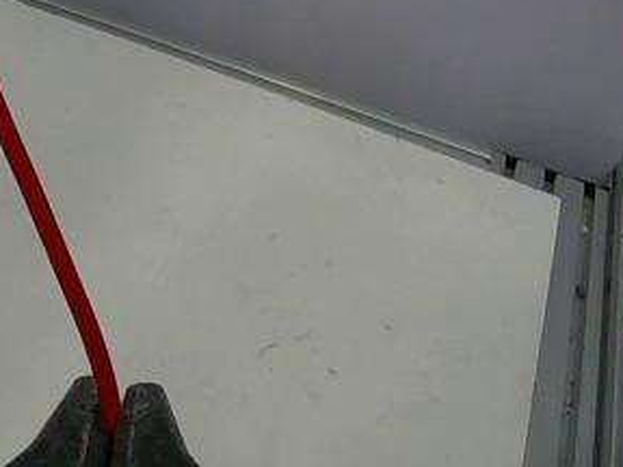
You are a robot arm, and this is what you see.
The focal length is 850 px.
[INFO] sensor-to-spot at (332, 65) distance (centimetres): 68.9
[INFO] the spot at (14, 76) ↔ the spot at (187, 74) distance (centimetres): 12.5
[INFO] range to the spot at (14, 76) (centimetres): 57.0
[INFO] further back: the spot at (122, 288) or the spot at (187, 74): spot at (187, 74)
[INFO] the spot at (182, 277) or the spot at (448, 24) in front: spot at (182, 277)
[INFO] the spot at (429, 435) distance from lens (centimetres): 44.5
